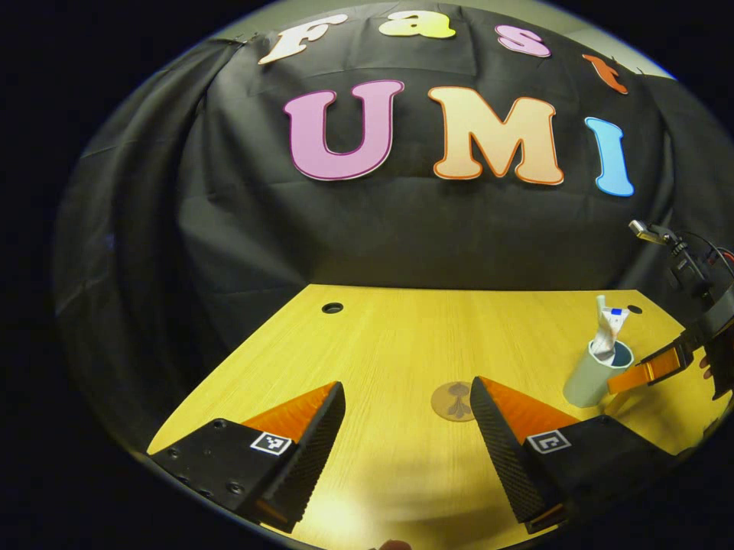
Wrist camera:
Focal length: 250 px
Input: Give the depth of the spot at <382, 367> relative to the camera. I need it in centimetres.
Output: 35.8 cm
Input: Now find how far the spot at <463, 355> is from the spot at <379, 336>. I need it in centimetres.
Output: 16.1 cm
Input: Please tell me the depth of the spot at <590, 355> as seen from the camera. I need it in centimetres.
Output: 18.4 cm
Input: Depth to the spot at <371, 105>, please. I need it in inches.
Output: 17.4 in
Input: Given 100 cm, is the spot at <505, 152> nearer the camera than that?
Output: yep
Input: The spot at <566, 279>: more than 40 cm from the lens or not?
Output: yep
